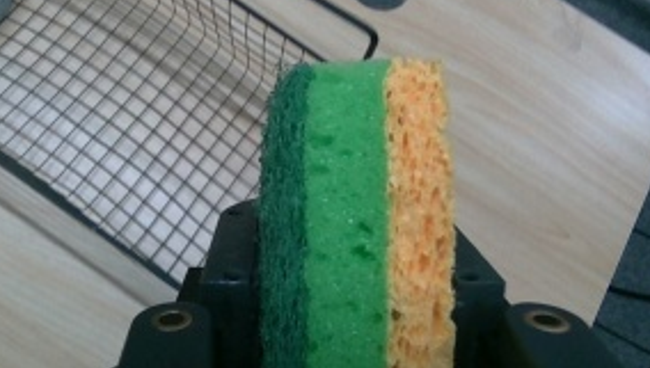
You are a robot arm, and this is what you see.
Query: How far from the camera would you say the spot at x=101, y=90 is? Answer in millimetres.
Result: 320 millimetres
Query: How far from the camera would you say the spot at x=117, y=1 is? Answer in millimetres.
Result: 343 millimetres
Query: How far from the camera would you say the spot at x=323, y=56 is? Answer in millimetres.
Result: 362 millimetres
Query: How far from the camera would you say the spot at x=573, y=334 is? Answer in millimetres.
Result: 71 millimetres
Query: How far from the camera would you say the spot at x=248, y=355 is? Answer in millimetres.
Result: 75 millimetres
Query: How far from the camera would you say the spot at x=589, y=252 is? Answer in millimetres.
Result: 351 millimetres
